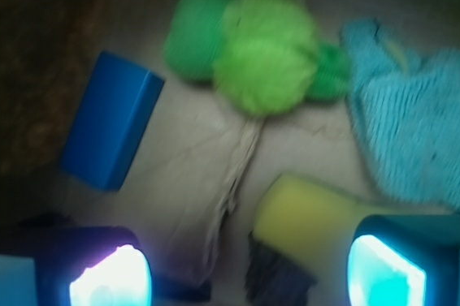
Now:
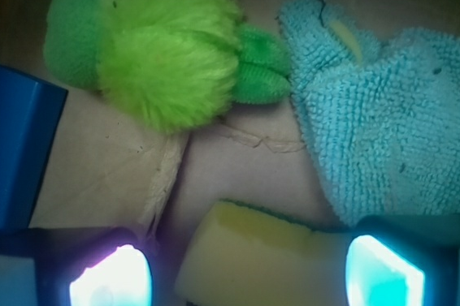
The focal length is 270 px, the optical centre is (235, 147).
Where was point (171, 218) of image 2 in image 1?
[242, 186]
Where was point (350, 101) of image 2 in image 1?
[397, 102]
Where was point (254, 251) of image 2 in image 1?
[316, 209]
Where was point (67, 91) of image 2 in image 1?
[165, 79]
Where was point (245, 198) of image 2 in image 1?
[303, 174]
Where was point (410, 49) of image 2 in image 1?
[446, 64]
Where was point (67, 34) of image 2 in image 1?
[191, 38]
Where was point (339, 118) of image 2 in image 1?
[387, 115]
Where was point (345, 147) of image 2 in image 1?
[390, 136]
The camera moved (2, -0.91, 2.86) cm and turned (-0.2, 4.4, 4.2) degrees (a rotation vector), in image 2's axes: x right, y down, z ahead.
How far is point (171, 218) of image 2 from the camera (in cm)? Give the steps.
In image 1: (242, 186)
Lens distortion: small
With the camera's turn undone = (242, 186) rotated by (0.2, -4.4, -4.2) degrees = (224, 185)
Shift in x = 224 - 171 = 53 px
Pixels from centre = 224 - 235 = -11 px
Depth = (focal length · move right - pixels from centre · move ahead) / shift = (270 · 2 - (-11) · 2.86) / 53 = (540 - (-31.46)) / 53 = 571.46 / 53 = 10.8 cm
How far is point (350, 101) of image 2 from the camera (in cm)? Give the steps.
In image 1: (397, 102)
Lens distortion: too large to triangulate
Depth ≈ 7.9 cm
